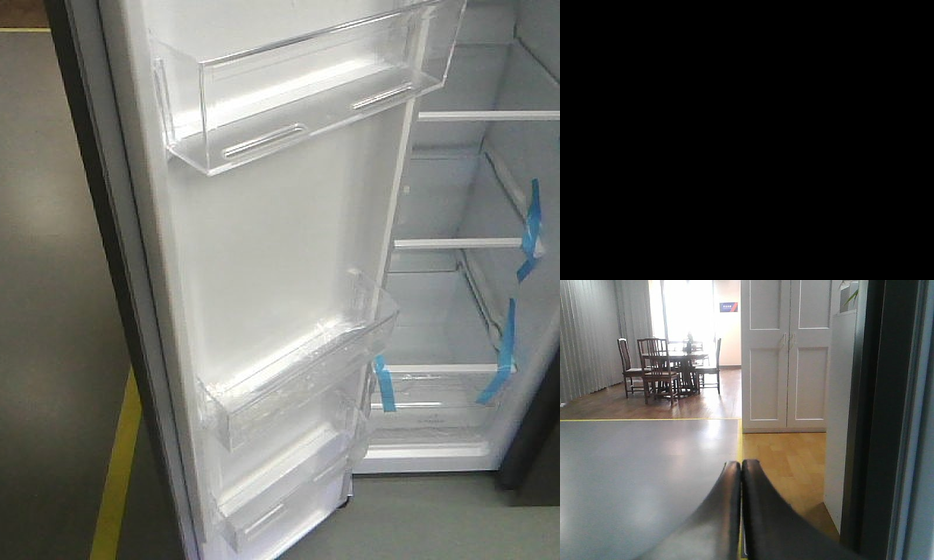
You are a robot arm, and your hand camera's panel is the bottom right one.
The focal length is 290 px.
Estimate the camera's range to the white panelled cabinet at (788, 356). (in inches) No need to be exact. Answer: 119 in
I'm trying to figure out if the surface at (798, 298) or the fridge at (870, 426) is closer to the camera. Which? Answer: the fridge at (870, 426)
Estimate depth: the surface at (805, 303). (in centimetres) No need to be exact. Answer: 288 cm
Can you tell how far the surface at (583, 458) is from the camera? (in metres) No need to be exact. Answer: 2.68 m
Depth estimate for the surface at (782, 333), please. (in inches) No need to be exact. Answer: 117 in
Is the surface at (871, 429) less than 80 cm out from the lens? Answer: yes
